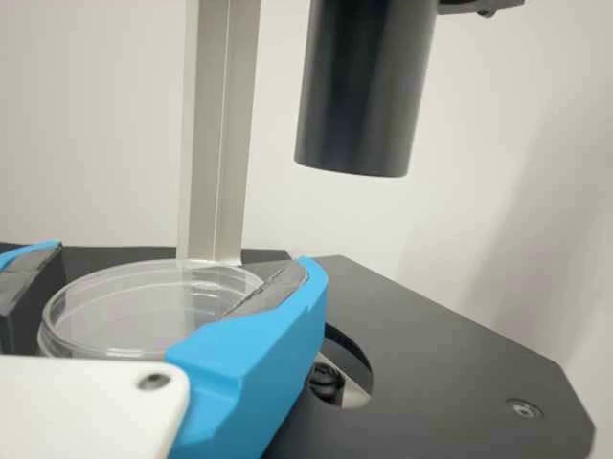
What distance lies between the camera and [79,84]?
2.084ft

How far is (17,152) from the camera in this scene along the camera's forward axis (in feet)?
2.175

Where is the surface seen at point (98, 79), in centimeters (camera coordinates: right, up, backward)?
(-30.7, 22.7, -63.4)

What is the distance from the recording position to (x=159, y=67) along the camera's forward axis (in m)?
0.632

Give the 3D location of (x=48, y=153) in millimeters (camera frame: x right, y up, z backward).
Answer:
(-402, 122, -667)

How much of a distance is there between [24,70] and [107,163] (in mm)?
172

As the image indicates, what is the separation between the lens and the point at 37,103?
0.643m

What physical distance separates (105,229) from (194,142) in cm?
53.4

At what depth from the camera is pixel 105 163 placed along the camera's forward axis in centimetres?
67.7

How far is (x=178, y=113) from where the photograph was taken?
0.654m

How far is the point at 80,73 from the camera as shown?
63.0cm

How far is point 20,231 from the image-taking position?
70.9 centimetres

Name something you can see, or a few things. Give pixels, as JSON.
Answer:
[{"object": "upright pillar", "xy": [216, 124]}]

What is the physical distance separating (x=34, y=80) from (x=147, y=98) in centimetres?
16.7
